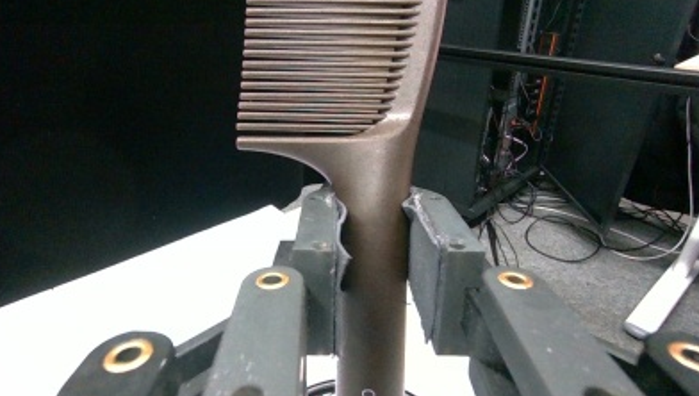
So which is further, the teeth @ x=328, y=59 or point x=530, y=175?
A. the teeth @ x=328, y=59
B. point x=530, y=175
B
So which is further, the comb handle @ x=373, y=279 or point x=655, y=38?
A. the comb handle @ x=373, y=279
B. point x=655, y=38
B
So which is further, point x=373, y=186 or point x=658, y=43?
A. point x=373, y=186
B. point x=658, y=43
B
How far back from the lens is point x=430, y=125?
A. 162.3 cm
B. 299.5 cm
A
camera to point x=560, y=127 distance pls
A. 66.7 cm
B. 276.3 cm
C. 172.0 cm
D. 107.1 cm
C
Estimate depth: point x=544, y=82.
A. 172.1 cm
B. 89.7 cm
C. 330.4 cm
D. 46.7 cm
A
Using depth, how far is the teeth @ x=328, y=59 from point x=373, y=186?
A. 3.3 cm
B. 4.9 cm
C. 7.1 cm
A
